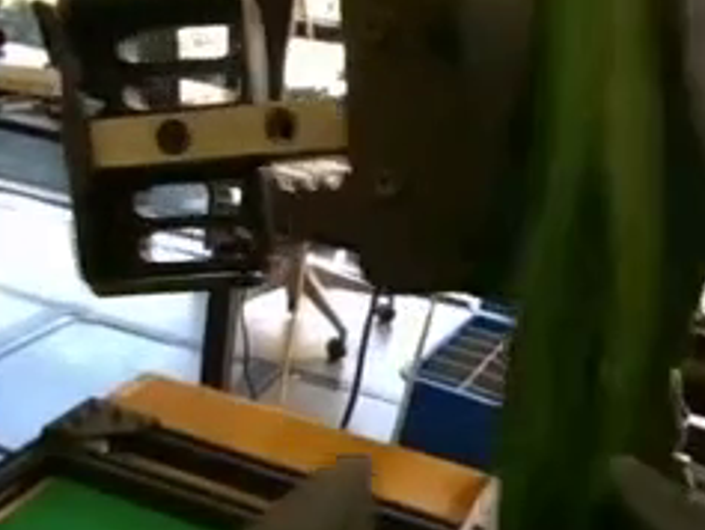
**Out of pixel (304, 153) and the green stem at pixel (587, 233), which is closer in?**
The green stem at pixel (587, 233)

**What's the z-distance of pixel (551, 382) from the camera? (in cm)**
Around 10.1 cm

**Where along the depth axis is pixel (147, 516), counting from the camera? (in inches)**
Around 25.4 in

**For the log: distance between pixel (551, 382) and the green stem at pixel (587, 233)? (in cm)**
Around 1.6 cm

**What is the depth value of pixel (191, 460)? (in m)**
Around 0.693 m

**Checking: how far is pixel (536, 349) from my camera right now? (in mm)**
Around 102 mm

